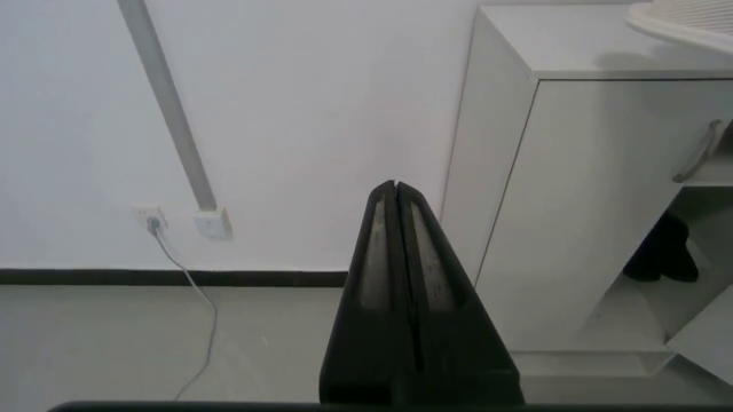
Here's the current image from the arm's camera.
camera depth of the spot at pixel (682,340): 29.3in.
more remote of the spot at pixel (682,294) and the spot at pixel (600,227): The spot at pixel (682,294).
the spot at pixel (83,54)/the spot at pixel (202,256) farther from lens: The spot at pixel (202,256).
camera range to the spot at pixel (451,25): 23.2in.
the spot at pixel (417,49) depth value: 24.2in.
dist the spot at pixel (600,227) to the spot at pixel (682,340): 17.4in.
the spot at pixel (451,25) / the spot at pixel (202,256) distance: 30.6in.
